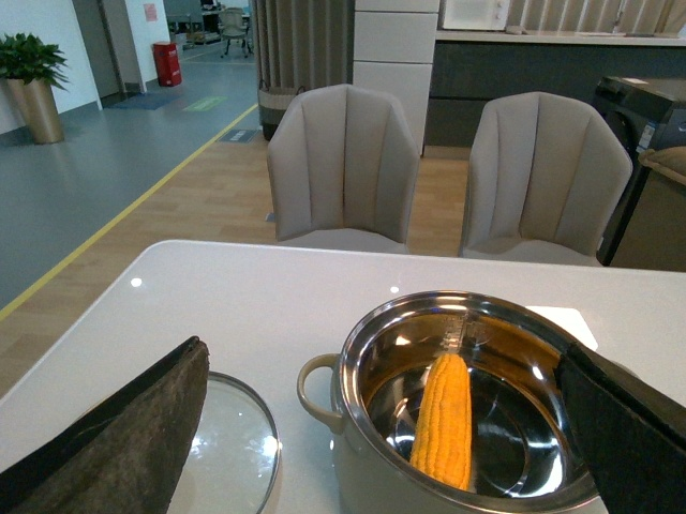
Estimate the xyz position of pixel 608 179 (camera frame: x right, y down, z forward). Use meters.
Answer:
(0.799, -0.253, 1.273)

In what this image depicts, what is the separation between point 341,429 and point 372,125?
3.832 feet

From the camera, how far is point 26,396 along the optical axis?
52.7 centimetres

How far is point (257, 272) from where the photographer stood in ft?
2.51

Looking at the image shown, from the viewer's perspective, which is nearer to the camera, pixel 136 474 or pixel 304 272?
pixel 136 474

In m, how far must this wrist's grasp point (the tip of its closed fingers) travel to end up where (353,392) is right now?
0.27

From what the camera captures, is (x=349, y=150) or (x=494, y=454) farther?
(x=349, y=150)

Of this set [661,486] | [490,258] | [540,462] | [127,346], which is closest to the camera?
[661,486]

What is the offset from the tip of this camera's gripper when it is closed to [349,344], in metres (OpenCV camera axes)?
(-0.002, 0.054, 0.297)

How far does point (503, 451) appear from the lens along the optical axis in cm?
41.7

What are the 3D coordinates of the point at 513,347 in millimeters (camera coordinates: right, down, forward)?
(179, 87, 443)

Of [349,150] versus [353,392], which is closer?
[353,392]

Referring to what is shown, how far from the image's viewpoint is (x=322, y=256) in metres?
0.81

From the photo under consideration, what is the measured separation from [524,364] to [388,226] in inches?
41.01

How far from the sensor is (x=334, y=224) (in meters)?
1.54

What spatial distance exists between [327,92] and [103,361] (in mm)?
1064

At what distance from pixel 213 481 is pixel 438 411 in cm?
23.5

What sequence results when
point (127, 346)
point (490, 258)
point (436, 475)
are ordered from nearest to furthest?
point (436, 475) < point (127, 346) < point (490, 258)

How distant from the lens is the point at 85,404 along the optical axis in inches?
20.33

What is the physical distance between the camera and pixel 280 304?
0.69 meters

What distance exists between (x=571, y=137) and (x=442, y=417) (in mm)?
1210

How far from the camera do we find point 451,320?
45.7cm

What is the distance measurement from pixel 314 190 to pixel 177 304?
2.811 ft

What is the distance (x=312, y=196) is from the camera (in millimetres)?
1474

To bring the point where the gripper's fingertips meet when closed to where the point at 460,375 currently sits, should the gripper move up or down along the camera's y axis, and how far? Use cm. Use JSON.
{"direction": "down", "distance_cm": 9.1}

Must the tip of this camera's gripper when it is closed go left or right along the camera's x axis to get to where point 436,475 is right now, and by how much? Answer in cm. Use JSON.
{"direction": "right", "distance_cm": 6.6}

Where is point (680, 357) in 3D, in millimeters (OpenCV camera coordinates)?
(475, 131, 595)
